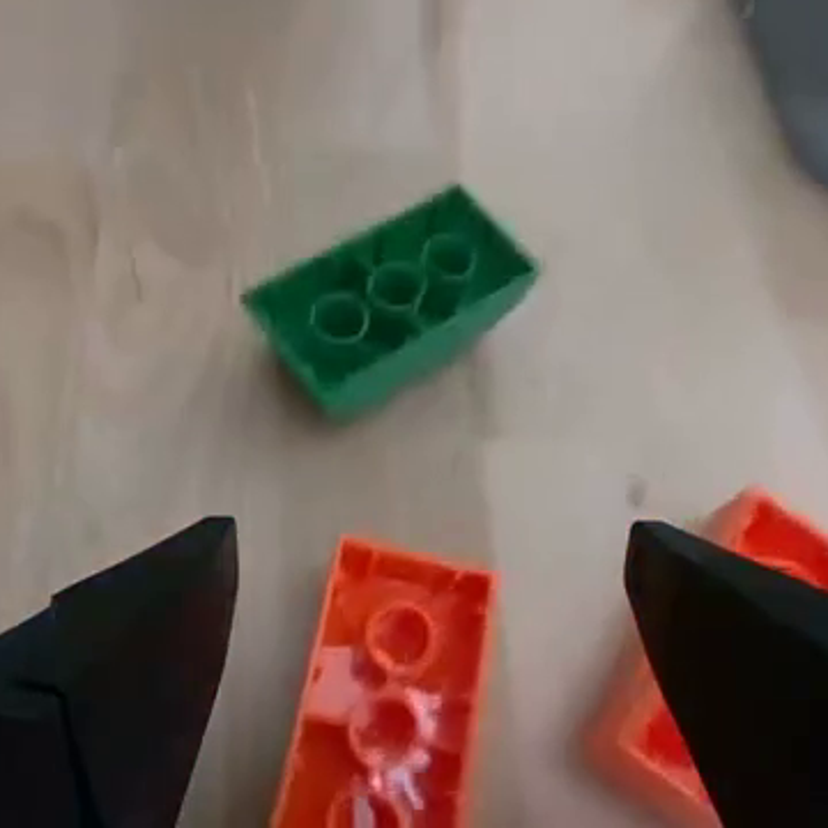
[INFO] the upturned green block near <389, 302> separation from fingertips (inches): 3
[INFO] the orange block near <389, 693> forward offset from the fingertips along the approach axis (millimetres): 10
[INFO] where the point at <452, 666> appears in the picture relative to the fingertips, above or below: below
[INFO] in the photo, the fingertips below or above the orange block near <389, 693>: above
